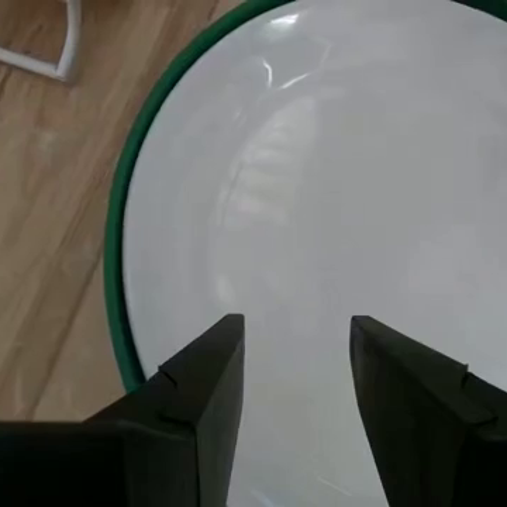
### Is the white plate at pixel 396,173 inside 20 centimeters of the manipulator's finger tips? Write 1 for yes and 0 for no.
1

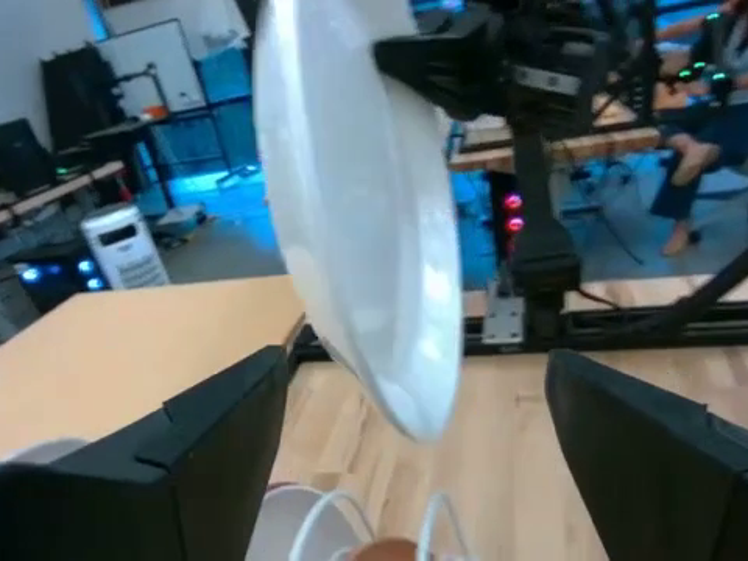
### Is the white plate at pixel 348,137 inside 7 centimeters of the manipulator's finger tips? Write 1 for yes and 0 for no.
0

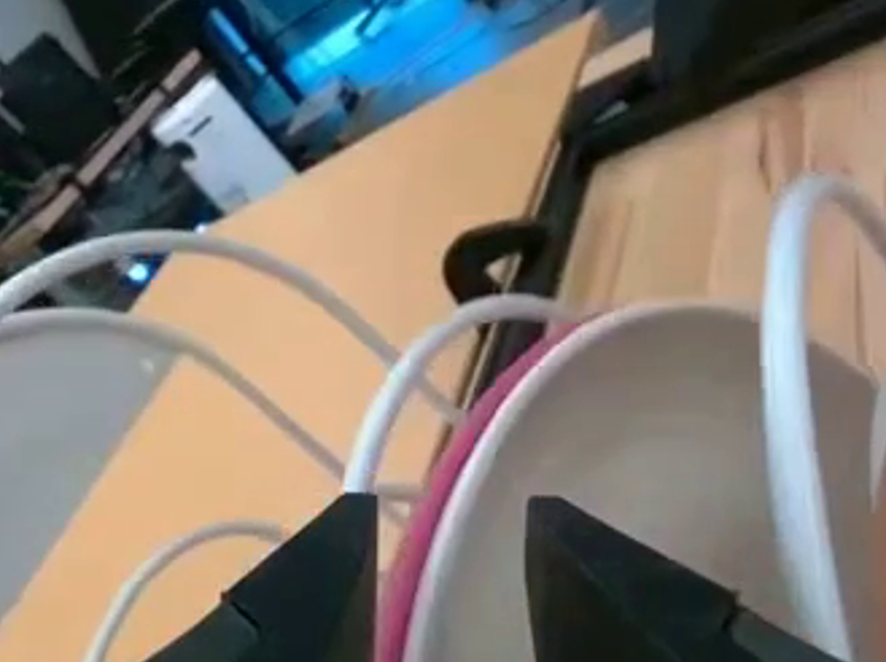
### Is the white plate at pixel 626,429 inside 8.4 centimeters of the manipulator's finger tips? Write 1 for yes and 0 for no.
1

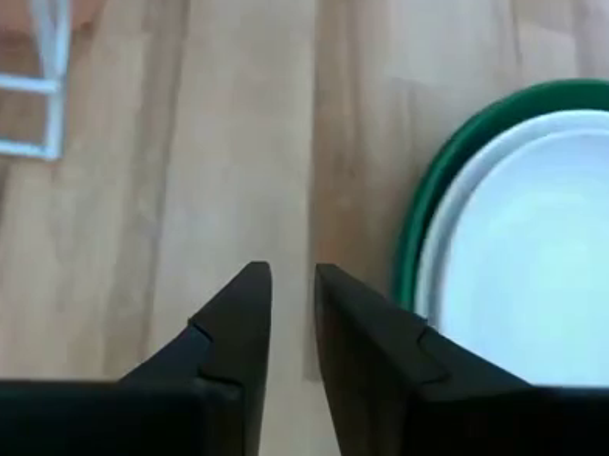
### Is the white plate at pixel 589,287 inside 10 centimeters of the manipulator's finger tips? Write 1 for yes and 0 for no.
0

